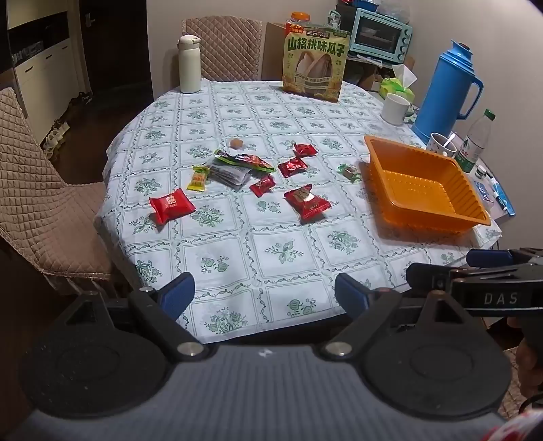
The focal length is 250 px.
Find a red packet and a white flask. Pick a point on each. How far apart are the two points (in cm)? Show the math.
Red packet: at (172, 206), depth ≈ 37.0 cm
White flask: at (189, 43), depth ≈ 58.6 cm
Gap across the image ≈ 48.6 cm
Depth gap = 58.6 − 37.0 = 21.6 cm
Distance = √(gap across the image² + depth gap²) = √(48.6² + 21.6²) = 53.2 cm
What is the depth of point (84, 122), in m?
1.94
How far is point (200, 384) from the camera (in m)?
0.05
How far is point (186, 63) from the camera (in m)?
0.63
